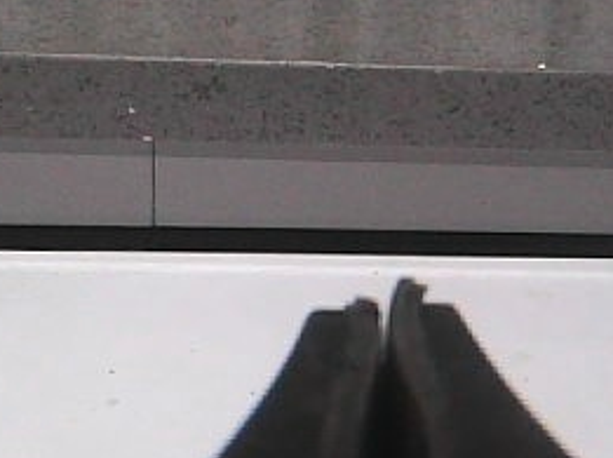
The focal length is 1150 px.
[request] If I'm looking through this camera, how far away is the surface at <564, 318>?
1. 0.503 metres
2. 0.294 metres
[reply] 1.
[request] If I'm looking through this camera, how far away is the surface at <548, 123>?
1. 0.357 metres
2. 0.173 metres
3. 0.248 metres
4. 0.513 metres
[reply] 4.
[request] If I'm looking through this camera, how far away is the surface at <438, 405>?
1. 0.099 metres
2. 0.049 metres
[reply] 1.
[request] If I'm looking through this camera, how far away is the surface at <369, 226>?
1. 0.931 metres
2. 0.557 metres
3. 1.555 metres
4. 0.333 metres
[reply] 2.
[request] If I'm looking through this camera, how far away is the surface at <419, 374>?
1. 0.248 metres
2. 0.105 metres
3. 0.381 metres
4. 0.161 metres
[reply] 2.
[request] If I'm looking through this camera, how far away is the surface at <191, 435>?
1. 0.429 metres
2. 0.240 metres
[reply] 1.
